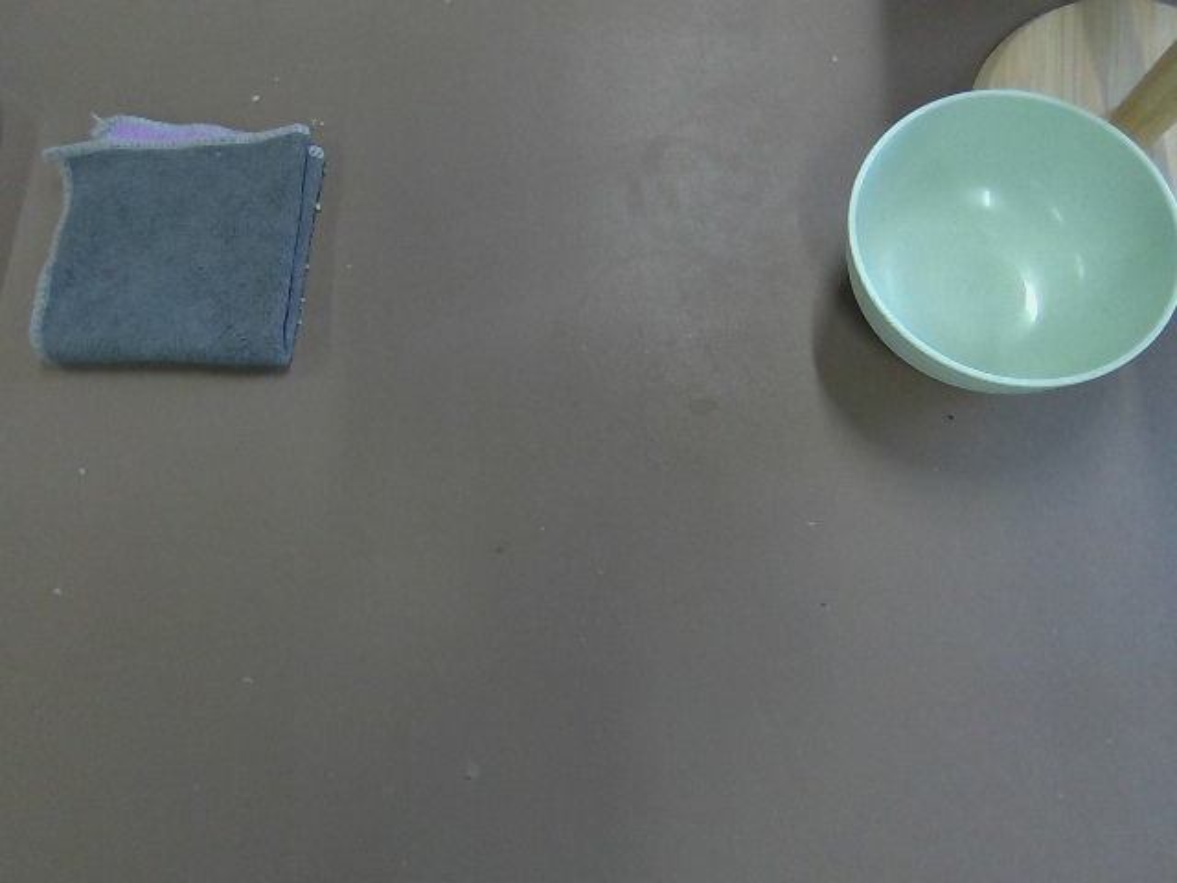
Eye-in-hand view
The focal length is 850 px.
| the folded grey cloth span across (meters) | 0.13 |
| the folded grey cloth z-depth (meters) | 0.41 |
